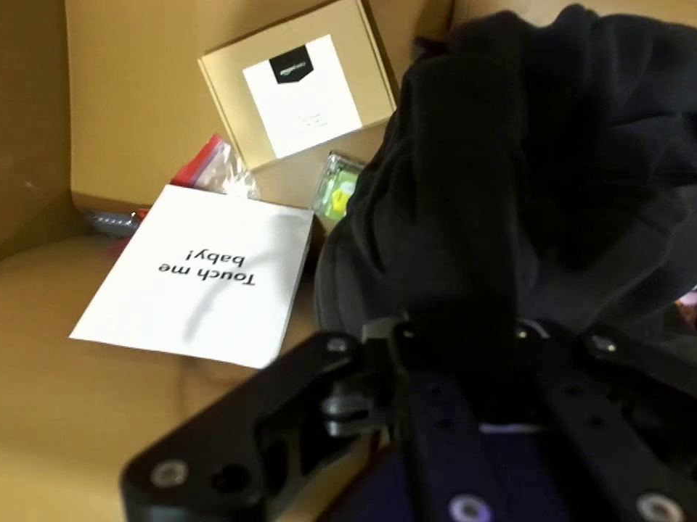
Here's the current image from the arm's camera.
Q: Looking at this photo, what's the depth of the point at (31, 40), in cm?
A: About 72.3 cm.
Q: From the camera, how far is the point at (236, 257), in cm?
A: About 71.5 cm.
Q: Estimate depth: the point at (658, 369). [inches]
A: About 4.5 in.
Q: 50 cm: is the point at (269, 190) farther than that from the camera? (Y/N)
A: Y.
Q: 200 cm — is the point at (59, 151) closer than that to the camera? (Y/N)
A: Y.
